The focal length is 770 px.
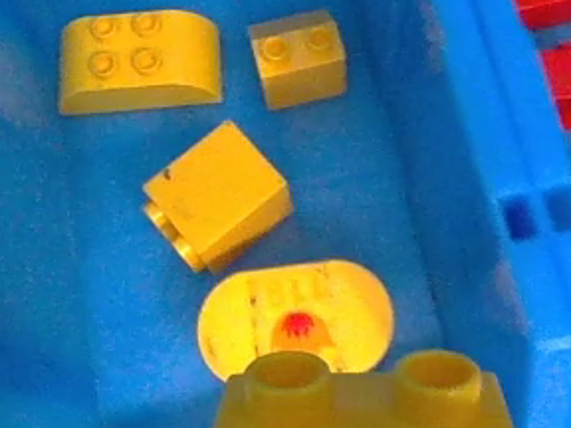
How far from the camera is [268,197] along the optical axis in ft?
0.862

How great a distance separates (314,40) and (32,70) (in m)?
0.104

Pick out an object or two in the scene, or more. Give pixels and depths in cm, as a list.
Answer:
- tray [403,54]: 23.8 cm

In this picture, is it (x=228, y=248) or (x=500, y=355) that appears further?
(x=228, y=248)

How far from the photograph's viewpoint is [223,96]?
0.310m

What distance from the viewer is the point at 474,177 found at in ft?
0.593

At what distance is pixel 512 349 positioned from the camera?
0.181 meters

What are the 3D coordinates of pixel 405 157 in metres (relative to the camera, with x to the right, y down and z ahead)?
(0.044, -0.020, 0.277)

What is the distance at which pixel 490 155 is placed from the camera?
0.178 m

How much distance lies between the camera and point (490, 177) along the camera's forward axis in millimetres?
176

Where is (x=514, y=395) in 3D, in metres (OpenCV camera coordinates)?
(0.057, 0.045, 0.187)

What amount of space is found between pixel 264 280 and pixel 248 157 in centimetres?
4.4

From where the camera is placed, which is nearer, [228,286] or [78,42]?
[228,286]

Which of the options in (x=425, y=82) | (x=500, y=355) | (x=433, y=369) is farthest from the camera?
(x=425, y=82)

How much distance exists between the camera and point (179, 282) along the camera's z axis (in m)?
0.289

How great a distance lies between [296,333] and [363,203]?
0.066m

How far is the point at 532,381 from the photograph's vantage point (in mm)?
172

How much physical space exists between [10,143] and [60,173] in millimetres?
43
